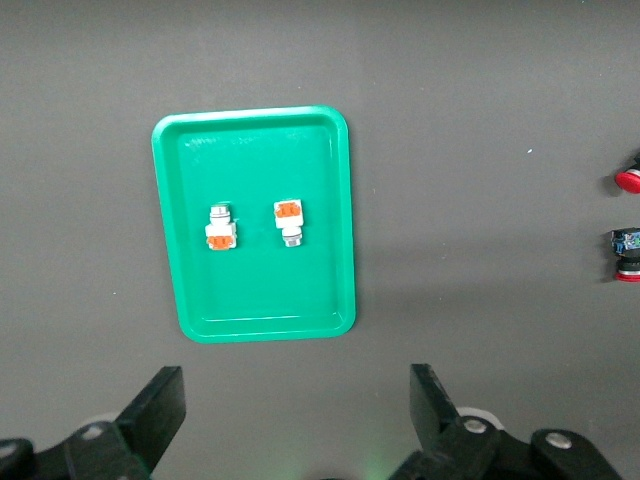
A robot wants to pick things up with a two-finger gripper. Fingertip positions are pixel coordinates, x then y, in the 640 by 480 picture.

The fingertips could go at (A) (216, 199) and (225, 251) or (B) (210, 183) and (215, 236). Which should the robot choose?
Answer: A

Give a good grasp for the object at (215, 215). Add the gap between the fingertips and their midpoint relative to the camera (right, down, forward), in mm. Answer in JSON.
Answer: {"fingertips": [[203, 226], [244, 224]], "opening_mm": 59, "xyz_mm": [-144, -28, 563]}

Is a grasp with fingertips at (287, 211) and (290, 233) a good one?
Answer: No

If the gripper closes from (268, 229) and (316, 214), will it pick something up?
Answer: Yes

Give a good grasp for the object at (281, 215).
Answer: [[272, 224], [311, 218]]

